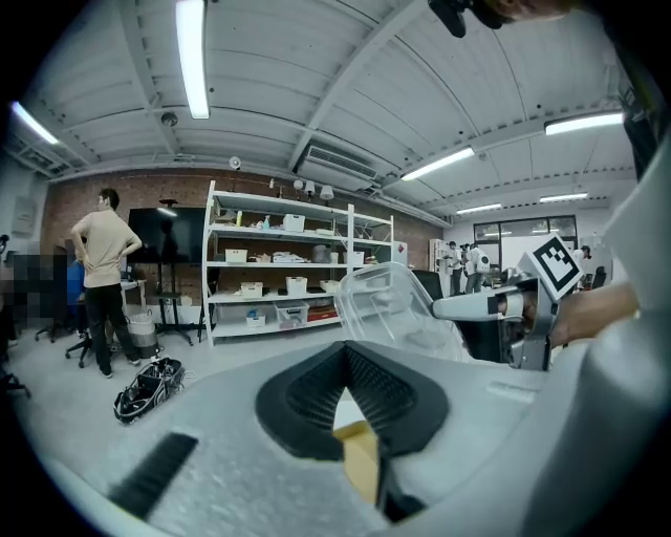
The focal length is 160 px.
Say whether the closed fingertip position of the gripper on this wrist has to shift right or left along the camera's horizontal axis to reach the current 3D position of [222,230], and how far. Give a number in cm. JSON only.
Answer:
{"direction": "left", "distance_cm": 141.8}

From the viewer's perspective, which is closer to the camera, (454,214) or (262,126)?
(262,126)

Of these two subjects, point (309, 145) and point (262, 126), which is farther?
point (309, 145)

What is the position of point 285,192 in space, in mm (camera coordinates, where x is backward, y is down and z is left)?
(-2642, -1287, 979)

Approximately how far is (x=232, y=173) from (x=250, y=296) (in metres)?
2.089

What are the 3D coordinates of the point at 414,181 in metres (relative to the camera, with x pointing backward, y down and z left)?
(-3.187, -1.862, -1.697)

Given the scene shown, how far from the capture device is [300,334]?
7.298 ft

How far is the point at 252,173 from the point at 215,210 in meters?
0.985

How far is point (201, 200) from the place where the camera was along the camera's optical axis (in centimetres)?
192.0

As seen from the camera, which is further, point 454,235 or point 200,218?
point 454,235

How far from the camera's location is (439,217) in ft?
17.364

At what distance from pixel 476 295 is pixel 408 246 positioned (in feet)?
15.106

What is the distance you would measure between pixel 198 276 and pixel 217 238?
64.3 cm

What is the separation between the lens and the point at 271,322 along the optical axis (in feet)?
6.883

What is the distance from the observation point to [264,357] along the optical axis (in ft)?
5.100

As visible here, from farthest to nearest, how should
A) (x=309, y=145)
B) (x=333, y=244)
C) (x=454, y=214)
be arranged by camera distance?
(x=454, y=214) → (x=333, y=244) → (x=309, y=145)

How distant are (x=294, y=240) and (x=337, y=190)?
54.08 inches

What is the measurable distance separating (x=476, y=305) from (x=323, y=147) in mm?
2852

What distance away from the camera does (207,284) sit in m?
1.538

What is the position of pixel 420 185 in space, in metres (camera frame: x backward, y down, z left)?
(-3.301, -1.864, -1.916)

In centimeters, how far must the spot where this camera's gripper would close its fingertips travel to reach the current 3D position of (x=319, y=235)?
222.6

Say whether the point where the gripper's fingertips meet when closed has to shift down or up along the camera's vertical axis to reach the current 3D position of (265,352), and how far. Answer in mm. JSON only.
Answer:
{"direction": "down", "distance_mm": 1010}

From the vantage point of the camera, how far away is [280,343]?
189.2cm

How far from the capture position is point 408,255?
14.242ft

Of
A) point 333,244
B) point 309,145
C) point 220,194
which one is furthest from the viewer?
point 333,244

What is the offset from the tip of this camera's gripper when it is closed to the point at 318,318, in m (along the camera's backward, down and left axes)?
(-2.216, 0.780, 0.339)

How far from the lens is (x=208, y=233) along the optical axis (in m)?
1.515
